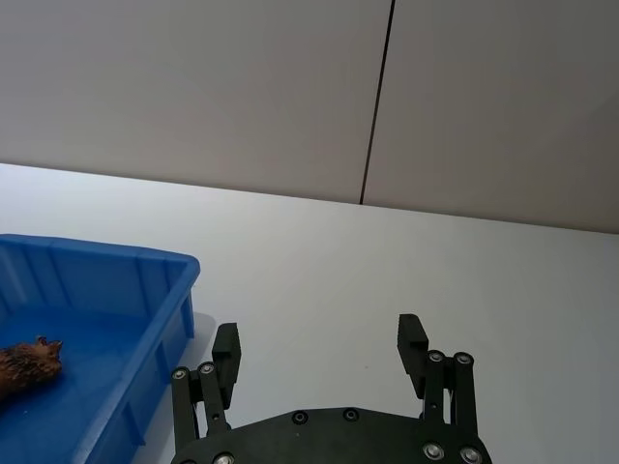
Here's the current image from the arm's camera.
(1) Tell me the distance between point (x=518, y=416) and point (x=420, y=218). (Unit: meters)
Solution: 0.288
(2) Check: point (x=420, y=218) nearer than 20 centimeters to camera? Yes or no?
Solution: no
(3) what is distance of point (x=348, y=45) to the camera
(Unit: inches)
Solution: 17.9
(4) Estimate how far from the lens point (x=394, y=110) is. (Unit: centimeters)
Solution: 49.2
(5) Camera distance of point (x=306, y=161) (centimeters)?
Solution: 54.5
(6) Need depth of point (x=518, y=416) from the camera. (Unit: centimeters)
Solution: 30.1
